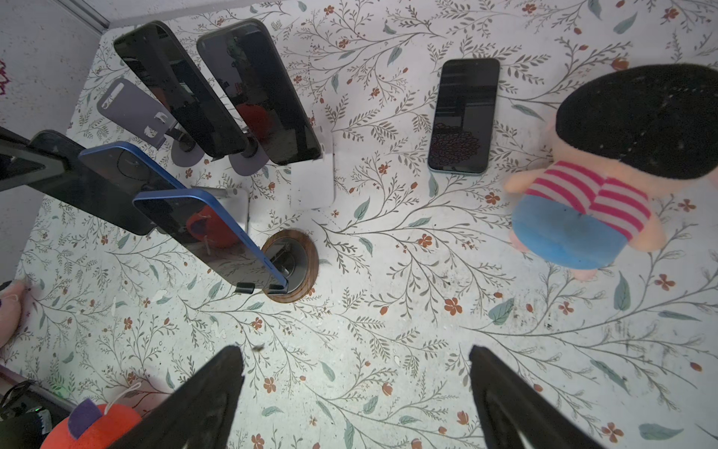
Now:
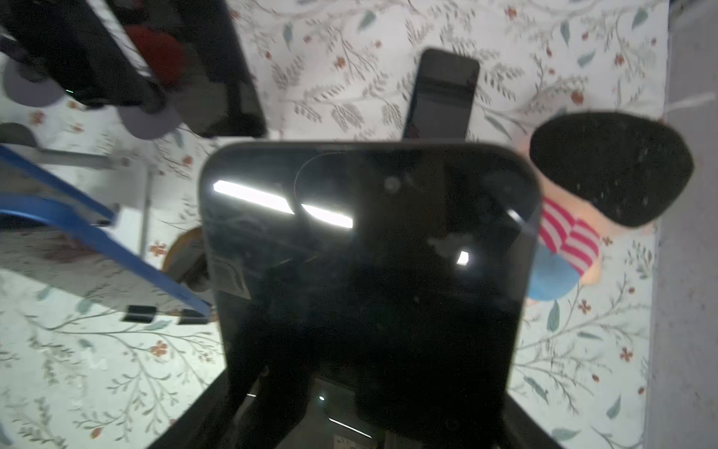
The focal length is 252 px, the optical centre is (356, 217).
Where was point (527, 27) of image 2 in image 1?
[549, 15]
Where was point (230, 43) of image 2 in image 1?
[290, 96]
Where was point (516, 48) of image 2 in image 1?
[539, 37]
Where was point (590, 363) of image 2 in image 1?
[685, 348]
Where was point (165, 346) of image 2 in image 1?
[260, 321]
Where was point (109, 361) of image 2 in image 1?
[226, 332]
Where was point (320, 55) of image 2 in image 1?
[359, 90]
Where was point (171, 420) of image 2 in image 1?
[266, 379]
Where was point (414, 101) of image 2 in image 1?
[438, 106]
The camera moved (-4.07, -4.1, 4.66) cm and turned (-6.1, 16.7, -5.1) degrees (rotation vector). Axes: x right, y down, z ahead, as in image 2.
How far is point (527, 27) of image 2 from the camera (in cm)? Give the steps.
In image 1: (549, 15)
Lens distortion: small, but non-square pixels can throw off triangulation
Estimated depth: about 31.0 cm
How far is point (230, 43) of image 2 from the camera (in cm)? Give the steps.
In image 1: (290, 96)
Lens distortion: small, but non-square pixels can throw off triangulation
Estimated depth: about 17.0 cm
